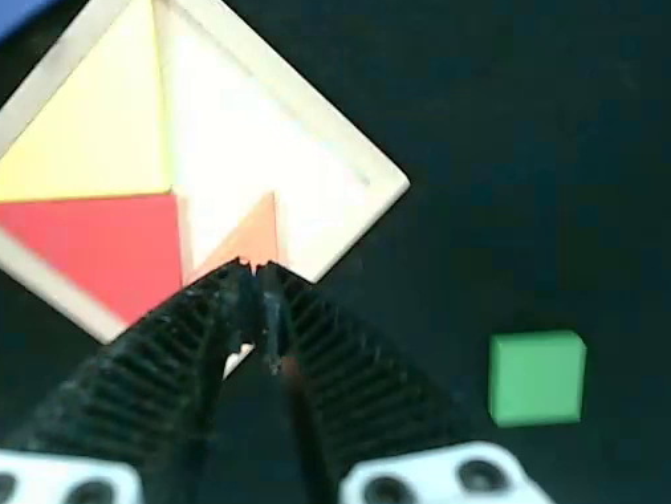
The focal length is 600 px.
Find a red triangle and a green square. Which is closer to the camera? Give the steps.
Red triangle: at (90, 246), depth: about 22.0 cm
Green square: at (539, 374), depth: about 24.4 cm
Comparison: 22.0 < 24.4
Answer: red triangle
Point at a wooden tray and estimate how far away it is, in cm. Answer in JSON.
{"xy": [39, 73], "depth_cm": 20.7}
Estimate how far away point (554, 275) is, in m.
0.245
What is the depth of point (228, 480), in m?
0.252
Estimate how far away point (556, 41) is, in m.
0.223
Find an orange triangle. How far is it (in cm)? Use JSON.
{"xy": [245, 238], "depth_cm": 22.7}
